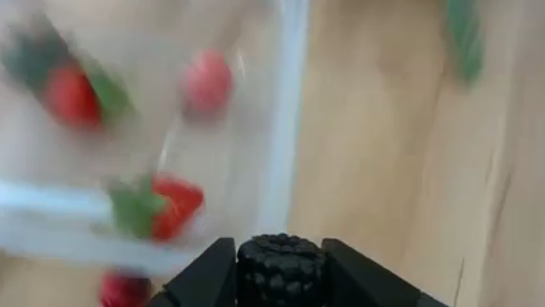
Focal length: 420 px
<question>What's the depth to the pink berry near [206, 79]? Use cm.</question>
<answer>26.5</answer>
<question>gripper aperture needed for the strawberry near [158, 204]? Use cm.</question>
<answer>4.7</answer>
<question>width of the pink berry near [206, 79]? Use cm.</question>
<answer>3.2</answer>
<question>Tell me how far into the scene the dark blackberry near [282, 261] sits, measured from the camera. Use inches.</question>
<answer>3.9</answer>
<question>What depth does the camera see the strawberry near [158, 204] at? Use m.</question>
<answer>0.224</answer>
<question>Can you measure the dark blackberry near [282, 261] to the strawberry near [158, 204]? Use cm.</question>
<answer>13.5</answer>
